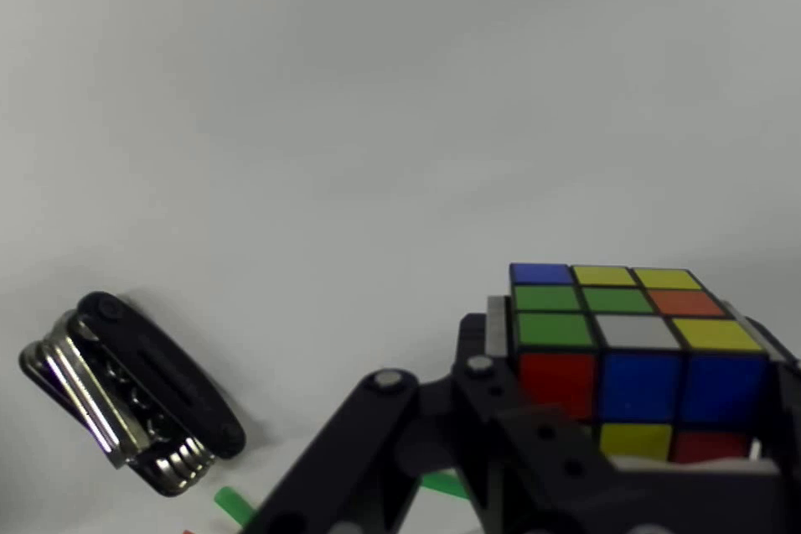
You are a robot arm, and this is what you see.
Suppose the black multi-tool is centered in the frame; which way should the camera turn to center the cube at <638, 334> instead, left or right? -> right
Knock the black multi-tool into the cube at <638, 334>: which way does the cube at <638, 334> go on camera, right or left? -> right
